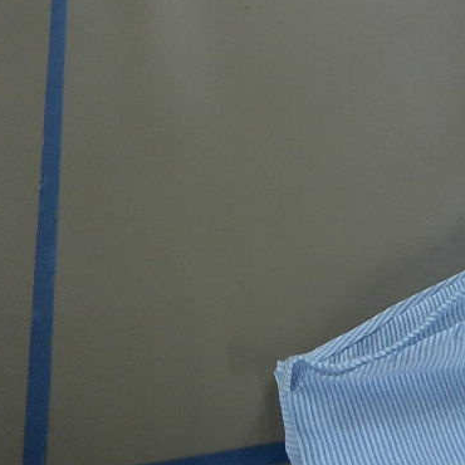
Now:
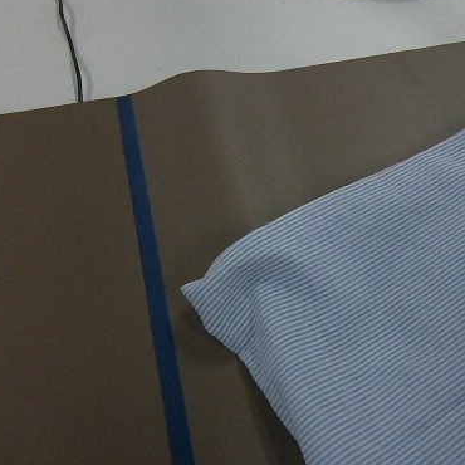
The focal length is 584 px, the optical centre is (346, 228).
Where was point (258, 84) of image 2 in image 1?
out of view
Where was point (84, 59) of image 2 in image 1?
out of view
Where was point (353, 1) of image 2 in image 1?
out of view
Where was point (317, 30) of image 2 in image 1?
out of view
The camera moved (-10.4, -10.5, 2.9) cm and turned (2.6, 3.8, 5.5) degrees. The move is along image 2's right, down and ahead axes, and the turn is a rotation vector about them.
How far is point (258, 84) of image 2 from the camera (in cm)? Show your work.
Match in image 1: out of view, so can't triangulate
Depth ≈ 40.6 cm
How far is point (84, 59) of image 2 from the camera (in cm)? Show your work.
Match in image 1: out of view, so can't triangulate
Depth ≈ 54.7 cm
